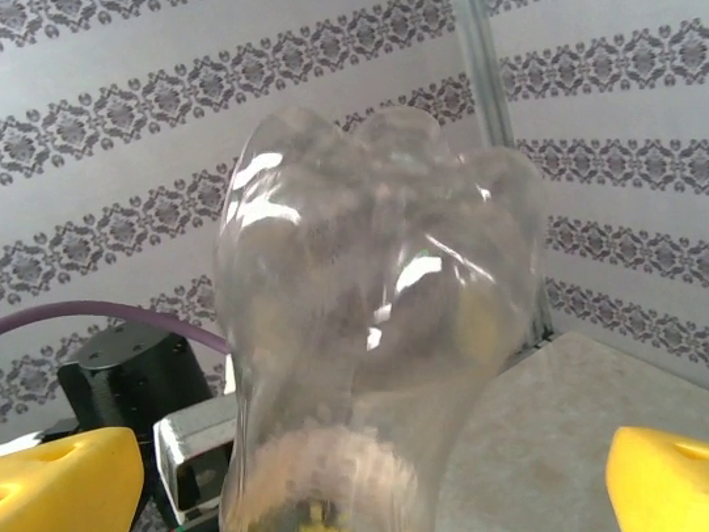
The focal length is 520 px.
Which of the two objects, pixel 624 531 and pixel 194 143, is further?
pixel 194 143

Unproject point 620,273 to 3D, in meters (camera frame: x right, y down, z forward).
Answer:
(0.415, 0.011, 0.786)

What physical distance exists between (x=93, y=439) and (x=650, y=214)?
29.93 inches

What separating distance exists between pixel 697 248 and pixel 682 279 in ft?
0.193

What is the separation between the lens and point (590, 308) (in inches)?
34.75

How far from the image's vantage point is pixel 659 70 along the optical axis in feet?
1.944

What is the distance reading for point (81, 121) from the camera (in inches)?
24.76

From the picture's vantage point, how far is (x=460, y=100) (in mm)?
839

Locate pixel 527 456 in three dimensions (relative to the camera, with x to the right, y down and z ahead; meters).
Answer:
(0.247, 0.273, 0.729)

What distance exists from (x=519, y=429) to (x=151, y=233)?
604 mm

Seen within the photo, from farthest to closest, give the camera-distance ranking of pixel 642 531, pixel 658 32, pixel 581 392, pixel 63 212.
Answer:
pixel 581 392 → pixel 63 212 → pixel 658 32 → pixel 642 531

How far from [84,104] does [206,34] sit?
173 millimetres

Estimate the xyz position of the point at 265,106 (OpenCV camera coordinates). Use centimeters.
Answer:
(-12.3, -22.1, 71.4)

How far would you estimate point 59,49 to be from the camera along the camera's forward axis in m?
0.602

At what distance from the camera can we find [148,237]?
691 mm

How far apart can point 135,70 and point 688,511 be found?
27.86 inches

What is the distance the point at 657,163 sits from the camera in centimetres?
64.9

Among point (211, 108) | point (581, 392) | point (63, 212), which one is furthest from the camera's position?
point (581, 392)

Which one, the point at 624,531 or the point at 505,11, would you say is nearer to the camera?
the point at 624,531

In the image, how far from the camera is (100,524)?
0.084 meters

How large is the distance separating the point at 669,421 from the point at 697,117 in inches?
16.16

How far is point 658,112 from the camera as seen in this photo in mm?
617

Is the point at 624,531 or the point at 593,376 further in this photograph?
the point at 593,376
